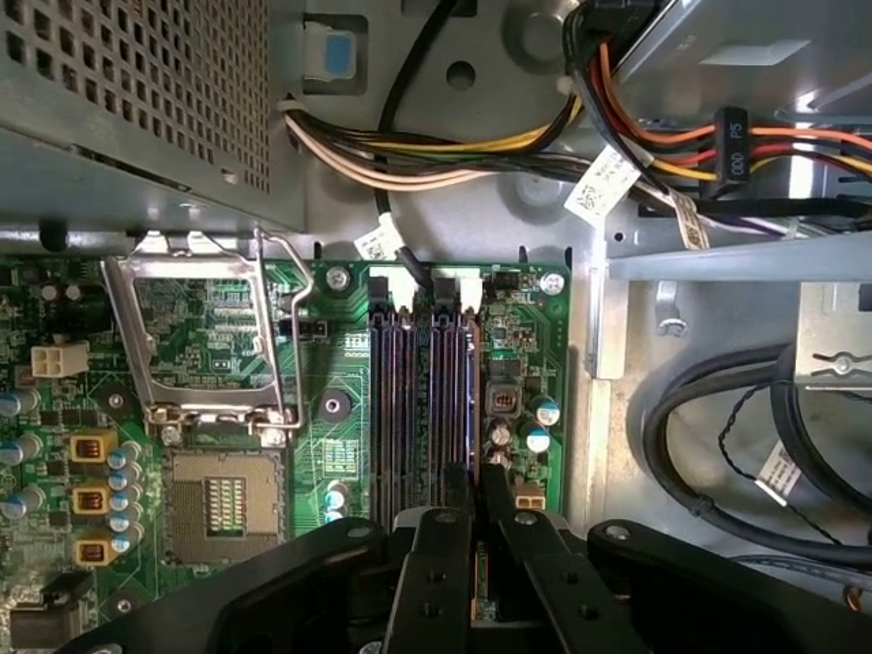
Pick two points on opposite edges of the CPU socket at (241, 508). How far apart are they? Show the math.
True size ≈ 4.1 cm
Edges: (166, 508), (284, 508)
Size in pixels = 284 - 166 = 118 px
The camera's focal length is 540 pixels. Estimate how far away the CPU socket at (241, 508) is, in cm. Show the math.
Depth = focal length * true size / size in pixels = 540 * 4.1 / 118 = 18.8 cm
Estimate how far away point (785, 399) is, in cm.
17.3
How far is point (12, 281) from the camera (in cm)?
18.0
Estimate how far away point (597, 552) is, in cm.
10.5
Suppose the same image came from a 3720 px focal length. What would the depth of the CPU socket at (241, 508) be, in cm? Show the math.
Depth = focal length * true size / size in pixels = 3720 * 4.1 / 118 = 129.3 cm
